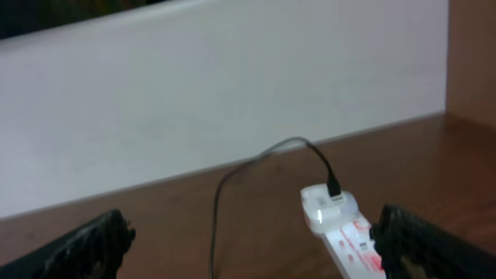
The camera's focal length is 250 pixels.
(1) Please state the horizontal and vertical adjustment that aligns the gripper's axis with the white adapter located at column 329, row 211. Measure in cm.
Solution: right: 10.8 and down: 15.1
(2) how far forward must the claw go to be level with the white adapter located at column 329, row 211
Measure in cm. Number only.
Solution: 18.5
